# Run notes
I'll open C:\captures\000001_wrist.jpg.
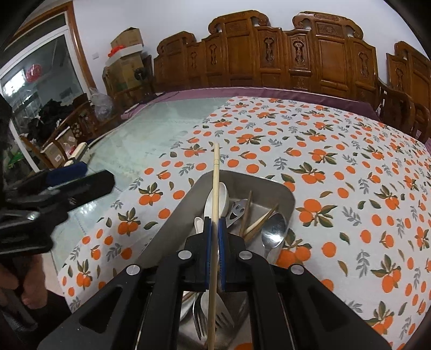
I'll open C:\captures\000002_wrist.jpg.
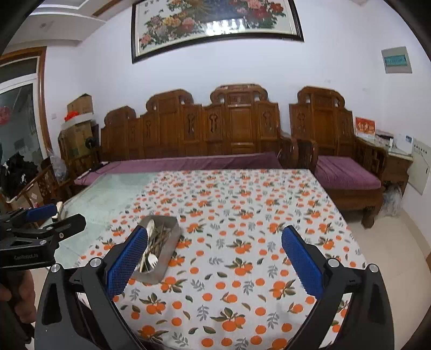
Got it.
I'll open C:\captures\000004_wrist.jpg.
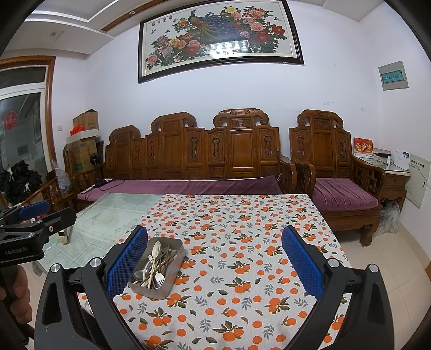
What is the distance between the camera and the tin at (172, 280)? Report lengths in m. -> 0.381
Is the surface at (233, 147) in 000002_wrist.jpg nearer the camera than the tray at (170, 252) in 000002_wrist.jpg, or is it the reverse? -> tray at (170, 252) in 000002_wrist.jpg
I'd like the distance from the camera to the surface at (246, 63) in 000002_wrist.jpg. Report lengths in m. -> 1.213
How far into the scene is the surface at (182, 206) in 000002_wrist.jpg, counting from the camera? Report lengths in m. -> 0.610
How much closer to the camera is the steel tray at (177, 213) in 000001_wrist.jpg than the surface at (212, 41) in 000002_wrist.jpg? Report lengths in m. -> 0.973
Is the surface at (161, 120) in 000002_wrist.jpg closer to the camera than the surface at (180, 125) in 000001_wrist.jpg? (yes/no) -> no
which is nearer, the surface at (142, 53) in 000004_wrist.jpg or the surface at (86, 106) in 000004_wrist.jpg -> surface at (142, 53) in 000004_wrist.jpg
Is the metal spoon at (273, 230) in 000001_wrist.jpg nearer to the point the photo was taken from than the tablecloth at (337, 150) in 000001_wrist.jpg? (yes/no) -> yes
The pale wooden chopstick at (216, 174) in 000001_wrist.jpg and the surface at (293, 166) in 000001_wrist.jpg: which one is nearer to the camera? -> pale wooden chopstick at (216, 174) in 000001_wrist.jpg
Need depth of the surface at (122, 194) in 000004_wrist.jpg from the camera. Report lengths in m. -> 1.061
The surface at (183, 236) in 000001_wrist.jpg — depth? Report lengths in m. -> 0.207
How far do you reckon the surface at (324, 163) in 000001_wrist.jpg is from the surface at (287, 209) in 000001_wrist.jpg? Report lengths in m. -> 0.155
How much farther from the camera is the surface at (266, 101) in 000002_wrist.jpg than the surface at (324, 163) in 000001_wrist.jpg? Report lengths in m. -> 1.042
